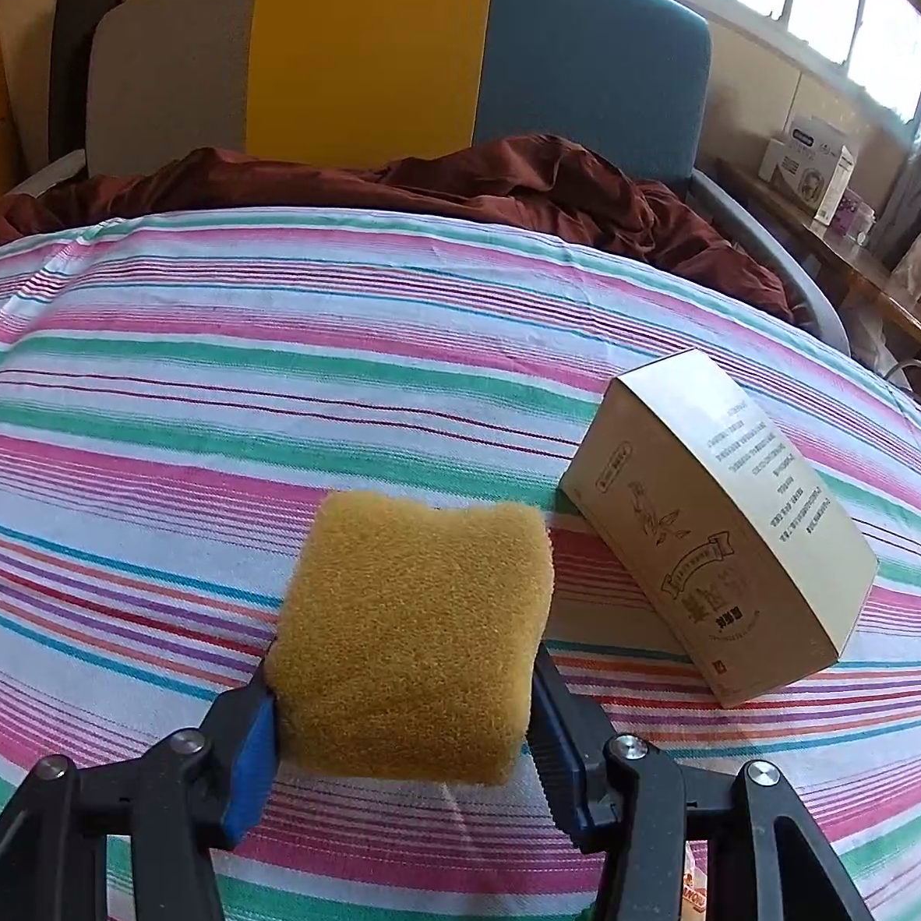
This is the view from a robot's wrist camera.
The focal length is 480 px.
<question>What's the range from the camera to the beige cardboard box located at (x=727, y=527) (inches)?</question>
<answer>The camera sees the beige cardboard box located at (x=727, y=527) at a depth of 3.9 in.</answer>
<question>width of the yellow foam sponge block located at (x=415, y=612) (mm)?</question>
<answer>The width of the yellow foam sponge block located at (x=415, y=612) is 52 mm.</answer>
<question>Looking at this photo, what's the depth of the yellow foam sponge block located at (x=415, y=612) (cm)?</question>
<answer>In camera coordinates, the yellow foam sponge block located at (x=415, y=612) has a depth of 9.4 cm.</answer>
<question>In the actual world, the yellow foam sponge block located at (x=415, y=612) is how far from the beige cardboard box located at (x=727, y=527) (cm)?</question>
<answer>The actual distance between the yellow foam sponge block located at (x=415, y=612) and the beige cardboard box located at (x=727, y=527) is close to 8.0 cm.</answer>
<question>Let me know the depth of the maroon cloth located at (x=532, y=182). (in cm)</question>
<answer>The z-distance from the camera to the maroon cloth located at (x=532, y=182) is 33.9 cm.</answer>
